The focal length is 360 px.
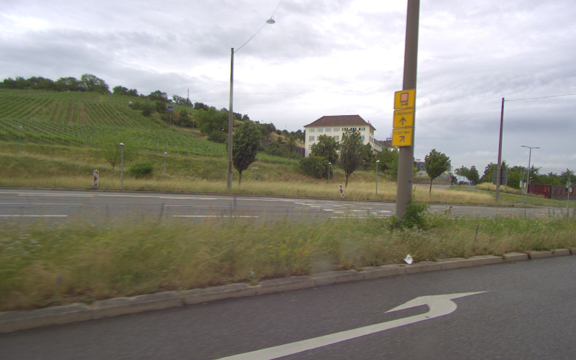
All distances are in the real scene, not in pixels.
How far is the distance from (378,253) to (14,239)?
585cm

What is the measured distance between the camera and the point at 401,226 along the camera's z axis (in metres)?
7.96

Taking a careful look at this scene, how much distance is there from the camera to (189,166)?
184 feet

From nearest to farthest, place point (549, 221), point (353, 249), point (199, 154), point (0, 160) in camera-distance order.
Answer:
point (353, 249), point (549, 221), point (0, 160), point (199, 154)

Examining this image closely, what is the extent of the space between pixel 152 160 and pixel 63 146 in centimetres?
1297

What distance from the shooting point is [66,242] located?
18.7 feet

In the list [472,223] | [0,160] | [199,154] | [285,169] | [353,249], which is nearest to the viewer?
[353,249]

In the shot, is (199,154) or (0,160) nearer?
(0,160)

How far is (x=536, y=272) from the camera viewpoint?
6519 mm

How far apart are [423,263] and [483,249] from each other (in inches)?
92.9

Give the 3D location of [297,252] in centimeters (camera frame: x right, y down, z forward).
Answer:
(16, 110, 560)

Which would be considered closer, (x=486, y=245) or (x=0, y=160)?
(x=486, y=245)

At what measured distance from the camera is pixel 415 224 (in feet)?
28.7

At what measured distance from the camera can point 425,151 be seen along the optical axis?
4818 centimetres

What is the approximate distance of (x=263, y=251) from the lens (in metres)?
6.30

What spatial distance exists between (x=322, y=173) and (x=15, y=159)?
47698 mm

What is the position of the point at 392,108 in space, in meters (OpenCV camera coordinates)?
(2.69, -1.77, 9.23)

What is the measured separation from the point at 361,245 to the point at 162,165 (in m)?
52.5

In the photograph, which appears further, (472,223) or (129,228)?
(472,223)

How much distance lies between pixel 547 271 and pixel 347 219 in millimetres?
4136

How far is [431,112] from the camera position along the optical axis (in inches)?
340

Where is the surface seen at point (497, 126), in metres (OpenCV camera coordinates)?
(23.62, -5.75, 40.20)

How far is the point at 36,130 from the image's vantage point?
2761 inches
